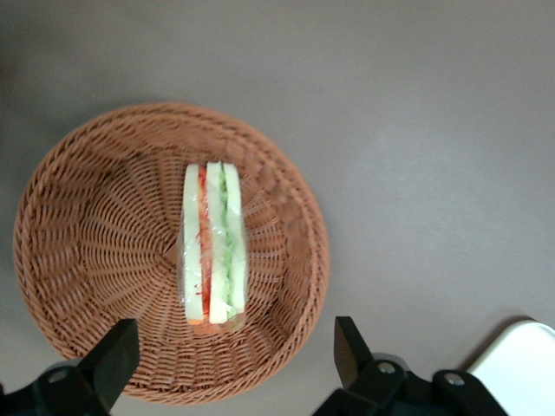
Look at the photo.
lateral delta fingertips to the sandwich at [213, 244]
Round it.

My estimate is 0.04 m left.

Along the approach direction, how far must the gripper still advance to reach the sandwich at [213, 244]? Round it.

Looks like 0.11 m.

